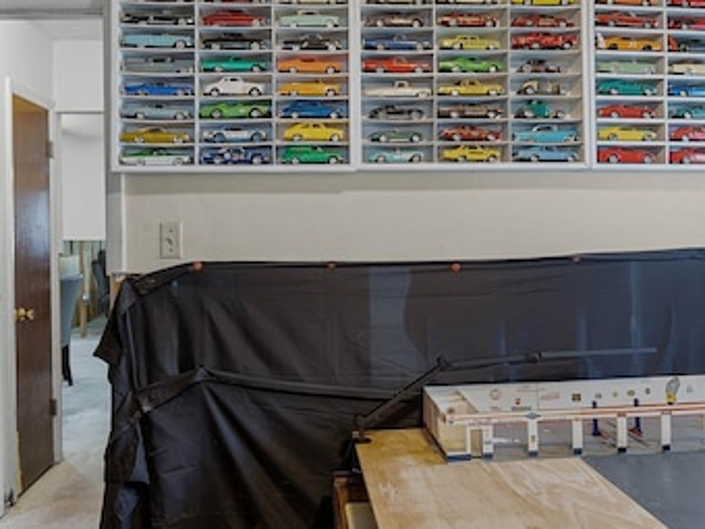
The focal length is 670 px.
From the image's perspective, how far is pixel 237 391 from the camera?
7.06ft

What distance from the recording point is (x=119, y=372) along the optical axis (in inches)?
83.0

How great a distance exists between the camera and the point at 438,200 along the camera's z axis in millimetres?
2311

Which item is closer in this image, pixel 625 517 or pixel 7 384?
pixel 625 517

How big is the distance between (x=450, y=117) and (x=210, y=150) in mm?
790

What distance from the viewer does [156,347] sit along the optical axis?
7.03 feet

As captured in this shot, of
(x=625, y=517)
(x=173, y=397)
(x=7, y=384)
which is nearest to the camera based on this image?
(x=625, y=517)

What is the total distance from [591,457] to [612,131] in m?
1.05

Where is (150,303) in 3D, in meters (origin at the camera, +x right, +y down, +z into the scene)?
(-0.65, 0.12, 2.14)

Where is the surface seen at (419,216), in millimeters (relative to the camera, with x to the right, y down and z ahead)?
(228, -165, 2307)

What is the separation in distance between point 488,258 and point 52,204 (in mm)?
2659

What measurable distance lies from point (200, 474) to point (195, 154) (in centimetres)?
101

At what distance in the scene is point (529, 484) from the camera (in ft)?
5.56

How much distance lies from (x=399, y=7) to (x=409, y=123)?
0.38 m

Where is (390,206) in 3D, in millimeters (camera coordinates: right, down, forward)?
(129, -200, 2297)

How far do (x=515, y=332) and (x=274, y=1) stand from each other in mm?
1339

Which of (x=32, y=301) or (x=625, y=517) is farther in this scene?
(x=32, y=301)

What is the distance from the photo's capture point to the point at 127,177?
2230 millimetres

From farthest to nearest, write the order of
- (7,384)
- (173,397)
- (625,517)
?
(7,384) > (173,397) > (625,517)

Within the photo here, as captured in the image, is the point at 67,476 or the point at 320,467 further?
the point at 67,476

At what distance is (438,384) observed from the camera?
2.23m

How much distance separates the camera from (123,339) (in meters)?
2.12

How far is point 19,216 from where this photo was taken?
11.0ft
